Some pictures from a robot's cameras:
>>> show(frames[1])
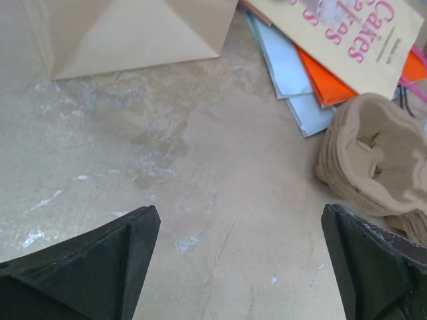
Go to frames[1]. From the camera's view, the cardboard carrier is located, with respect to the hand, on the right.
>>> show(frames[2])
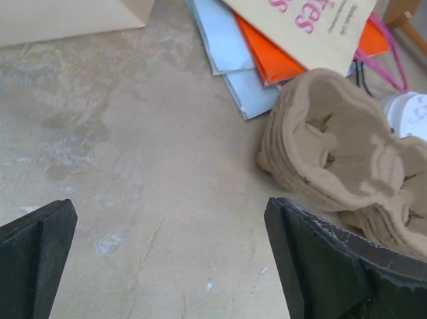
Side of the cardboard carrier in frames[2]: right.
